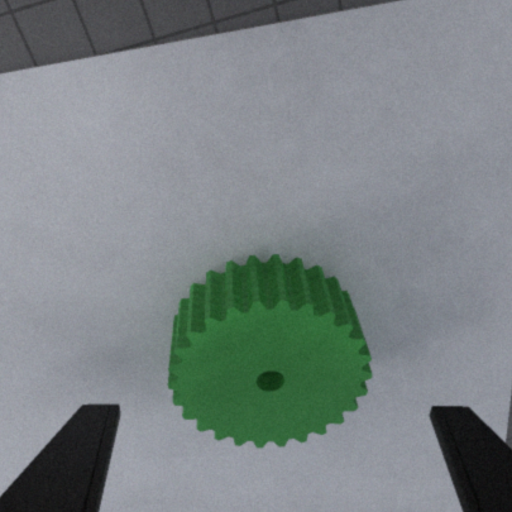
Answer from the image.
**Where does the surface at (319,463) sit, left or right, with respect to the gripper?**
Right, that's it.

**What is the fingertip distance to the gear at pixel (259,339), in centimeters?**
Approximately 1.8 cm.

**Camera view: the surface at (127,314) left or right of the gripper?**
Left, judging by the image.

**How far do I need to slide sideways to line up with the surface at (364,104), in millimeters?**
About 20 mm right, I think.

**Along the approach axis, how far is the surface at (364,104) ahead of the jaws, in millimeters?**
Around 31 mm to go.

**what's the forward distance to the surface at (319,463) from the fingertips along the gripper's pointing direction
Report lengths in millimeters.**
About 26 mm.

